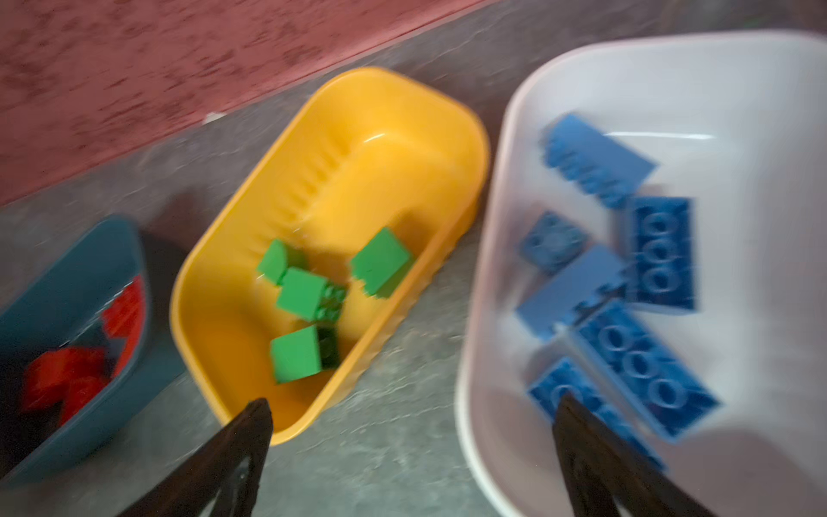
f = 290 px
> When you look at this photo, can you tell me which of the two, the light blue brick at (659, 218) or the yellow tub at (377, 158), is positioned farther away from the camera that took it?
the yellow tub
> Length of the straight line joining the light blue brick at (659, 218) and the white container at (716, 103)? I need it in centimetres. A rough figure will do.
approximately 8 cm
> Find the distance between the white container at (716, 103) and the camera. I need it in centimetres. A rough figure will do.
approximately 18 cm
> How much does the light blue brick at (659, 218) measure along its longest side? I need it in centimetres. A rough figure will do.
approximately 7 cm
